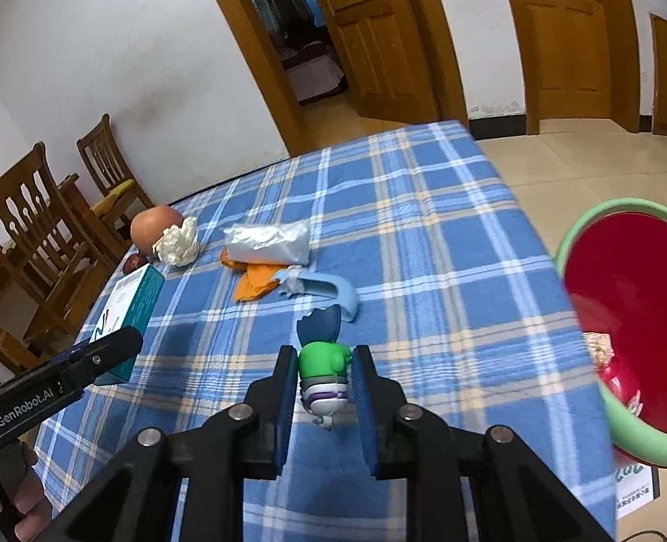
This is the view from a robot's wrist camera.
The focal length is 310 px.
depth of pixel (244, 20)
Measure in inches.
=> 40.9
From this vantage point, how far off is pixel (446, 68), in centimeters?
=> 115.6
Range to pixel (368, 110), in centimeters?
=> 205.8
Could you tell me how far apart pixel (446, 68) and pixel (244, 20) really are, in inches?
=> 38.8
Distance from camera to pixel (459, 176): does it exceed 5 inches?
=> Yes
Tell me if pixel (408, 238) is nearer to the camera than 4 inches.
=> No
